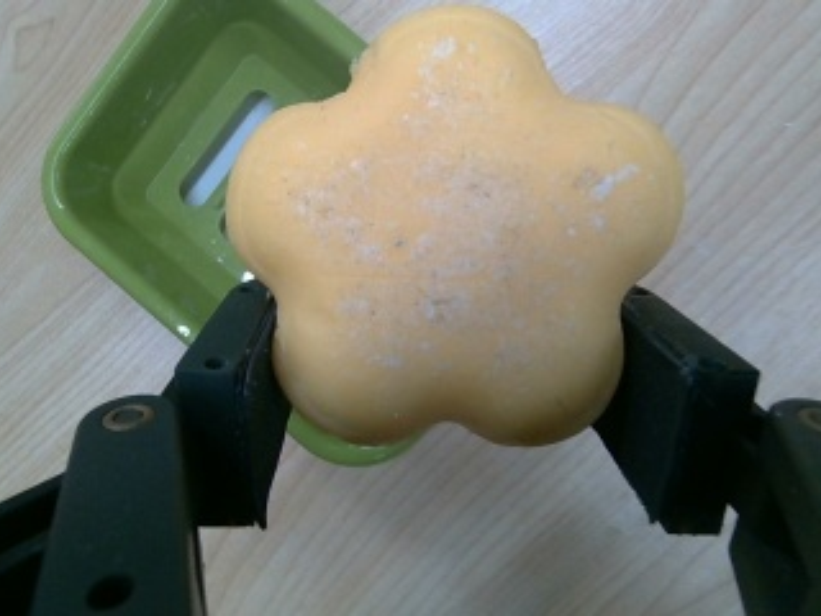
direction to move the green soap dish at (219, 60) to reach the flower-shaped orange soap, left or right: right
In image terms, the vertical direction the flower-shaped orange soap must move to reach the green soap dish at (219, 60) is up.
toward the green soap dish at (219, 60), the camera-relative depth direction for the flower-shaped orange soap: farther
